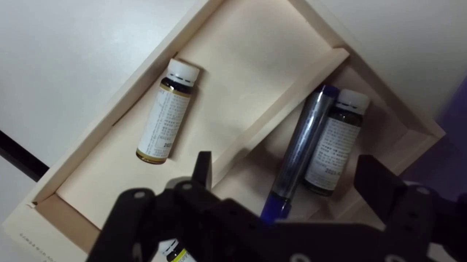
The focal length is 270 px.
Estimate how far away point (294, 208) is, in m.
0.22
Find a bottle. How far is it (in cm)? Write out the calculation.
Location: (174, 93)
Edges: (149, 162), (184, 63)
Apparent span = sqrt((184 - 149)^2 + (162 - 63)^2) = 105 px
Physical span ≈ 7.7 cm
Distance from the camera = focal length * physical span / apparent span = 270 * 7.7 / 105 = 19.8 cm
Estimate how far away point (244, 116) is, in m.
0.21
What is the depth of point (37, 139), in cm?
22.5
